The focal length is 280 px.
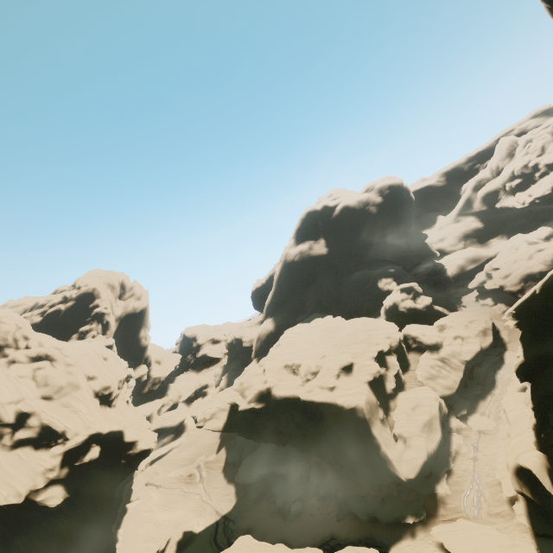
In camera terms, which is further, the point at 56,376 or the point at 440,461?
the point at 56,376

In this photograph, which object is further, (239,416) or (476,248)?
(476,248)

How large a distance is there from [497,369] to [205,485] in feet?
181

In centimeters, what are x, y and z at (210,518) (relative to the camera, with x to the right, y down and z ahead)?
(-1127, 4131, 4712)

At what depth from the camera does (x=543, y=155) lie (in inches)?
2372

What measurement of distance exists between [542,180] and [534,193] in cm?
378

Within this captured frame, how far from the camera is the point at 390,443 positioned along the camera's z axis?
31.4 m

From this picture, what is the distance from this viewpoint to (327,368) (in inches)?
1606

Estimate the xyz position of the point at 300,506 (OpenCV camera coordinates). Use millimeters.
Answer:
(3204, 31048, 37281)

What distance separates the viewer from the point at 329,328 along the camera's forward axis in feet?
177

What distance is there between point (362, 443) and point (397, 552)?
9.91 metres

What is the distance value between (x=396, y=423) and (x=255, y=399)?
1951 cm

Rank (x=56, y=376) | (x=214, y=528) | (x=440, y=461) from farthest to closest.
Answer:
(x=214, y=528)
(x=56, y=376)
(x=440, y=461)

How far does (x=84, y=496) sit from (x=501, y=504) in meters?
45.4

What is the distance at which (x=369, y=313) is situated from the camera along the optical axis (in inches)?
2391

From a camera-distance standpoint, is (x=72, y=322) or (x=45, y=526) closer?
(x=45, y=526)

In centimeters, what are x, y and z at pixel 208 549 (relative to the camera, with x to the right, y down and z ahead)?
(-1017, 4085, 4144)

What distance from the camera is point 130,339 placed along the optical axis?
76.4 metres

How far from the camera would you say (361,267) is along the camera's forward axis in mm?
72750

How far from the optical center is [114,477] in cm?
3509

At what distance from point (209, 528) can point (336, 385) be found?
1314 inches

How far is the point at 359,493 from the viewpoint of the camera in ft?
104

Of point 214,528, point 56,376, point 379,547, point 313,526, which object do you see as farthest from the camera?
point 214,528
